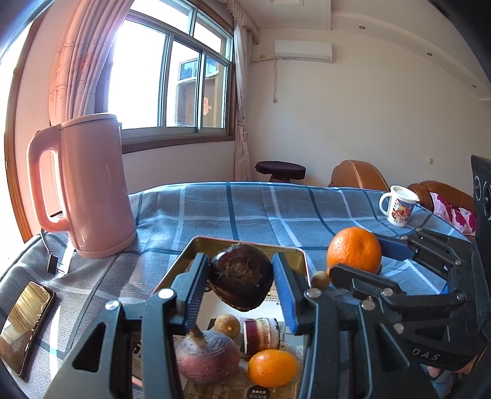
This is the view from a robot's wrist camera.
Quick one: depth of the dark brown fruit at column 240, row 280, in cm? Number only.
10.8

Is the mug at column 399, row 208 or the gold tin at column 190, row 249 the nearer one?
gold tin

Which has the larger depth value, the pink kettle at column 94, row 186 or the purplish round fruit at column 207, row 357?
pink kettle

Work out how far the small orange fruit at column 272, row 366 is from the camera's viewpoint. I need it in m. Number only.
0.104

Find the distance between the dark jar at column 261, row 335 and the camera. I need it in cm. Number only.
13.2

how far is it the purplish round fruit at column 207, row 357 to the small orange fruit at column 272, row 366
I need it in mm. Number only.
50

